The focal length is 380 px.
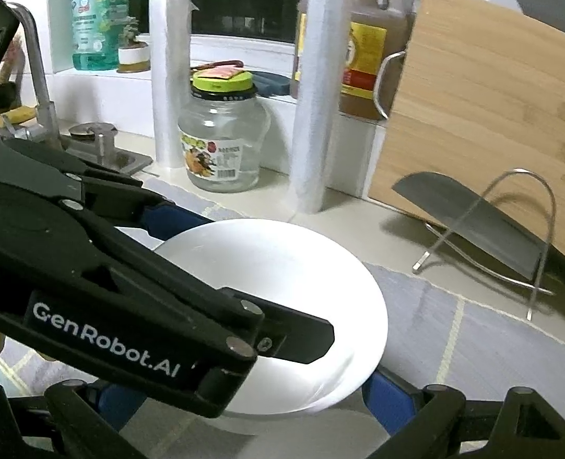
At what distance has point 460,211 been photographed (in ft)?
1.194

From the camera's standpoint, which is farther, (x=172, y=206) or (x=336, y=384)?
(x=172, y=206)

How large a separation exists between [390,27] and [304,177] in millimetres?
216

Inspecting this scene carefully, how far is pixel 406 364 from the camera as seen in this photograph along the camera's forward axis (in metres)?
0.298

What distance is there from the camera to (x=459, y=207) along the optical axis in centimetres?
36.4

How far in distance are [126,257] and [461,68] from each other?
0.375 metres

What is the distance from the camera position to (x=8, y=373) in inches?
9.35

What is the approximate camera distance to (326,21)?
34.8 centimetres

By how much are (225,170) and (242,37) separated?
0.985 feet

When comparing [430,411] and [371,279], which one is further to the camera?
[371,279]

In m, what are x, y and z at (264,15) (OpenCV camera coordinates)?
(-0.024, -0.361, 0.583)

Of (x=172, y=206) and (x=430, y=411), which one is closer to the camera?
(x=430, y=411)

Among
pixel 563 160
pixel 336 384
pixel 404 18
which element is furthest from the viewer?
pixel 404 18

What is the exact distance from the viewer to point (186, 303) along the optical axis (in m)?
0.094

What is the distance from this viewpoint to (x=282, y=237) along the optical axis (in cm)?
18.1

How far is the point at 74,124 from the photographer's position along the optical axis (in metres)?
0.691

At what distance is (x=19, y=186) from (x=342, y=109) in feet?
1.434

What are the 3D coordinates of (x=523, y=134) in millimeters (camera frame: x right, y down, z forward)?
(242, -101, 329)

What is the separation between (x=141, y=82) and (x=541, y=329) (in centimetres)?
67.7

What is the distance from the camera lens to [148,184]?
49.4 cm

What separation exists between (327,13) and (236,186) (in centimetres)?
24.2

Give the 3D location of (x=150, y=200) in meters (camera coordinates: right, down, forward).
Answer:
(-0.062, -0.014, 0.177)

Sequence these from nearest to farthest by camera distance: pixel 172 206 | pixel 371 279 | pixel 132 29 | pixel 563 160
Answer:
1. pixel 371 279
2. pixel 172 206
3. pixel 563 160
4. pixel 132 29
